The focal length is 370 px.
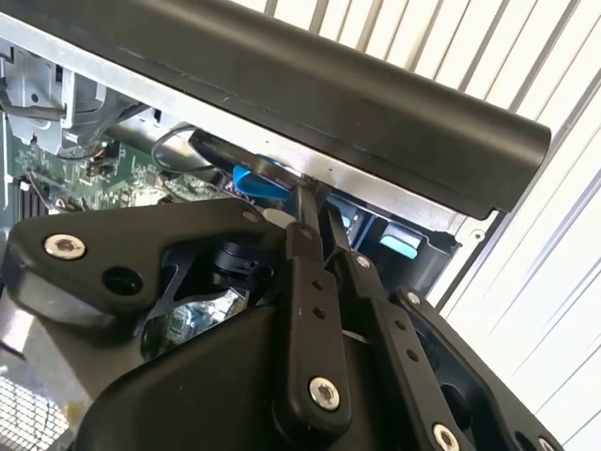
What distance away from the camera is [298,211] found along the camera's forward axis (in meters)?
0.133

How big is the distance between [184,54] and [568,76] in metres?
0.264

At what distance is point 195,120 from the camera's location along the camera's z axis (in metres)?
0.156

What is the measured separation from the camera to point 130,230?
0.266ft

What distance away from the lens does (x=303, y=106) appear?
0.462 feet

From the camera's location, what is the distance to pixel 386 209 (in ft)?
0.485

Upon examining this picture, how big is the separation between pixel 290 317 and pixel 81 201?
1.288 ft

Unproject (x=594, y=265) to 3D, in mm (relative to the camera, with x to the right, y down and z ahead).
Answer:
(236, 32, 294)

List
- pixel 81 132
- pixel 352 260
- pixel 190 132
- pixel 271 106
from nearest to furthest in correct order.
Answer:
pixel 352 260 < pixel 271 106 < pixel 81 132 < pixel 190 132

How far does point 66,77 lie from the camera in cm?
17.5

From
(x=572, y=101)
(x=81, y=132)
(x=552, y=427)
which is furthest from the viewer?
(x=552, y=427)

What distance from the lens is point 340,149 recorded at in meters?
0.143

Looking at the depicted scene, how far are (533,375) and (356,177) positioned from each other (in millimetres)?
320

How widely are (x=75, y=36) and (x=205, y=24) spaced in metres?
0.063

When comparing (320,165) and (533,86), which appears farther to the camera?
(533,86)

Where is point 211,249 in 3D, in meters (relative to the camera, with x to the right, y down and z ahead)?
(-0.024, 0.007, 0.101)

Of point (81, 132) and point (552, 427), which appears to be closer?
point (81, 132)

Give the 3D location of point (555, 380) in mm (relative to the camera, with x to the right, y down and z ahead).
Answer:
(236, 143, 339)

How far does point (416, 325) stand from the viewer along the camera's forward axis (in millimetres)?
106

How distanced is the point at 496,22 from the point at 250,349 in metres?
0.294

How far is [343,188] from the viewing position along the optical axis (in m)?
0.149

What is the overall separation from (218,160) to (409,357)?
119 millimetres

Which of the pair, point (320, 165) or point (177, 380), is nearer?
point (177, 380)
